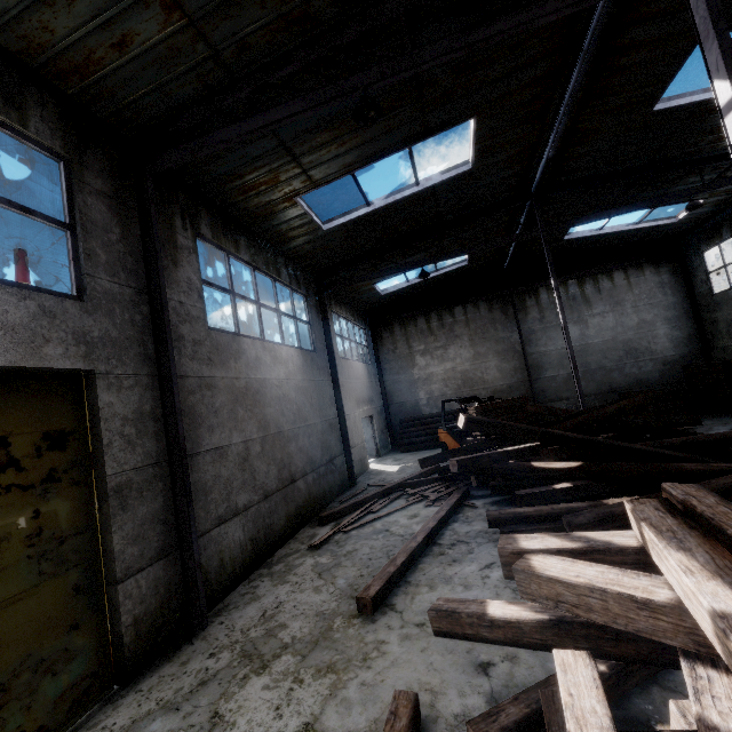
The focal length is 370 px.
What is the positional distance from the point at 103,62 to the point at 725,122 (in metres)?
7.80

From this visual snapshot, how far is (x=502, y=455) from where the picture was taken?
8031 millimetres

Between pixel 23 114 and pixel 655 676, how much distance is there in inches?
360

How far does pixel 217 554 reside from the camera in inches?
247

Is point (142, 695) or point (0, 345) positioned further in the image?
point (142, 695)

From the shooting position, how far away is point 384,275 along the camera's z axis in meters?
13.2

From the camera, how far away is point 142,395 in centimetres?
543

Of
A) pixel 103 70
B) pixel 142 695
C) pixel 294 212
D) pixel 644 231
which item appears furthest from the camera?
pixel 644 231

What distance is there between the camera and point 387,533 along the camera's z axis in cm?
791

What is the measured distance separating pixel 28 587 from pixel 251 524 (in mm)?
3767

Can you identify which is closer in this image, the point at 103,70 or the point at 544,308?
the point at 103,70

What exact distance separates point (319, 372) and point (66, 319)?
824cm

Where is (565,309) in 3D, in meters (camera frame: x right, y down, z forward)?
(10.41, -2.95, 19.09)

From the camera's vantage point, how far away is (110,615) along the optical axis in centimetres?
455

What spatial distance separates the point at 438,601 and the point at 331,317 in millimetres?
12342

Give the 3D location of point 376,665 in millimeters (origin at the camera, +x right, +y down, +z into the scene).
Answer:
(120, 3301, 4039)

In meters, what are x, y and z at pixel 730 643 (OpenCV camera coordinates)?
(1.27, 0.97, 1.28)

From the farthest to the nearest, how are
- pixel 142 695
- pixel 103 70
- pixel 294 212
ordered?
1. pixel 294 212
2. pixel 103 70
3. pixel 142 695

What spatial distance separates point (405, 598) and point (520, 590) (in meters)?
3.40

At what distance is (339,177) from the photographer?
28.3 feet

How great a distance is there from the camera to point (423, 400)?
20.7 meters

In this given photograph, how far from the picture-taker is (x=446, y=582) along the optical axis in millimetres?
5488
